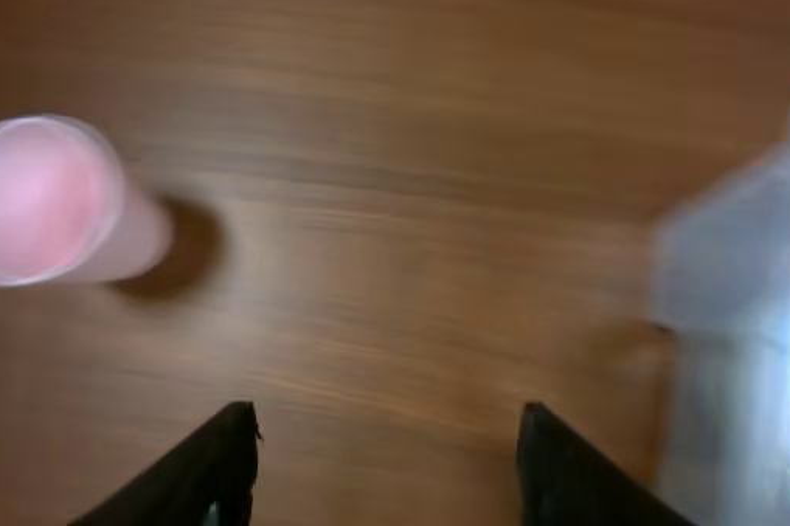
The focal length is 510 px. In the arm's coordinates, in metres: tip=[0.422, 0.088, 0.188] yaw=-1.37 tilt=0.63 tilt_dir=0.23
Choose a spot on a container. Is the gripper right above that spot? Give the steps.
Container: at (733, 325)
Going straight down, the gripper lands at: (395, 367)
Offset right in the picture ≈ 0.195 m
Offset up in the picture ≈ 0.025 m
Picture right, in the arm's axes = (cos(yaw), sin(yaw)) = (cos(-1.37), sin(-1.37)) = (0.199, -0.980)
Picture up, in the arm's axes = (-sin(yaw), cos(yaw)) = (0.980, 0.199)
Move = offset right · picture right + offset up · picture up = 0.195 · (0.199, -0.980) + 0.025 · (0.980, 0.199) = (0.063, -0.186) m
New position = tip + move = (0.422, 0.088) + (0.063, -0.186) = (0.485, -0.098) m
Distance to move = √(0.063² + (-0.186)²) = 0.196 m
Lined up (within 0.02 m)? 0.196 ≥ 0.02, so no
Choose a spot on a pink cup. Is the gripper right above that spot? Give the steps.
Pink cup: at (25, 200)
Going straight down, the gripper lands at: (395, 367)
Offset right in the picture ≈ -0.194 m
Offset up in the picture ≈ 0.085 m
Picture right, in the arm's axes = (cos(yaw), sin(yaw)) = (cos(-1.37), sin(-1.37)) = (0.199, -0.980)
Picture up, in the arm's axes = (-sin(yaw), cos(yaw)) = (0.980, 0.199)
Move = offset right · picture right + offset up · picture up = -0.194 · (0.199, -0.980) + 0.085 · (0.980, 0.199) = (0.045, 0.207) m
New position = tip + move = (0.422, 0.088) + (0.045, 0.207) = (0.467, 0.295) m
Distance to move = √(0.045² + 0.207²) = 0.212 m
Lined up (within 0.02 m)? 0.212 ≥ 0.02, so no
